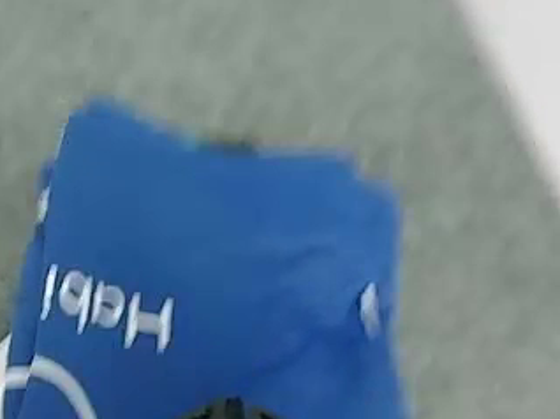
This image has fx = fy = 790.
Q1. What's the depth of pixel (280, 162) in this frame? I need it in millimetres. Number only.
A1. 363

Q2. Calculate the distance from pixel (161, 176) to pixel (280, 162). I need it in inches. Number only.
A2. 2.2

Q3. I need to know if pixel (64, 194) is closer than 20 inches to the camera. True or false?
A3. true

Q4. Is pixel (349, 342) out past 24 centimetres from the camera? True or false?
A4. true

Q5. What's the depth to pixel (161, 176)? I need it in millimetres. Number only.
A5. 341

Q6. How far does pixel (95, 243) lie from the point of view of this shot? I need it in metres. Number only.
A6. 0.317

